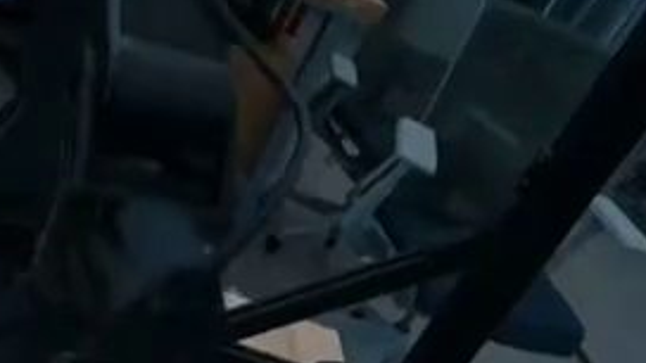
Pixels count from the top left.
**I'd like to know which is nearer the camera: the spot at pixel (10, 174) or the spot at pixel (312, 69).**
The spot at pixel (10, 174), it seems.

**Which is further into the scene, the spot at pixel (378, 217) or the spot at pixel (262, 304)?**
The spot at pixel (378, 217) is deeper.

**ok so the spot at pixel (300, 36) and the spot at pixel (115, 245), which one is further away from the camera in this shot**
That's the spot at pixel (300, 36).

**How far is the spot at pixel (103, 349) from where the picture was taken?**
It's roughly 29.8 cm from the lens.

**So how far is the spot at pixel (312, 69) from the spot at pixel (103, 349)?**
About 221.0 cm.

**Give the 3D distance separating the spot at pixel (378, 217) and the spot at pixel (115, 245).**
Close to 185.2 cm.

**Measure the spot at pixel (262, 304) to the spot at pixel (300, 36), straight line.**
~194.3 cm

